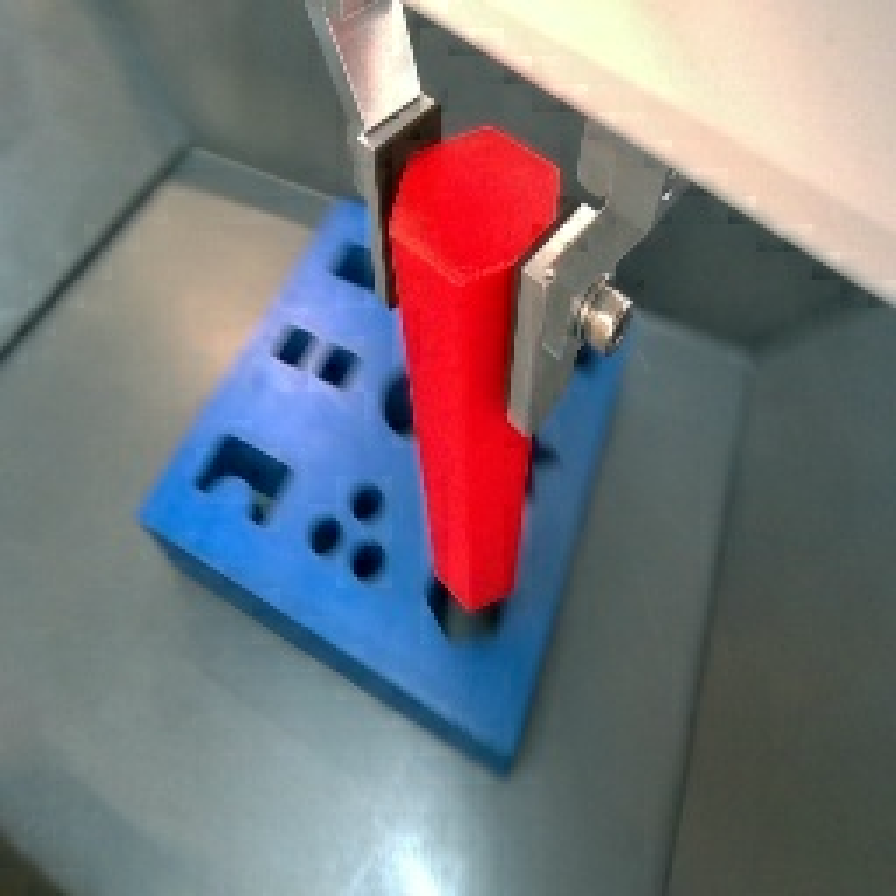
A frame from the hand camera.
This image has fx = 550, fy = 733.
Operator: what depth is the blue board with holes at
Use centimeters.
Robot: 30.6 cm.
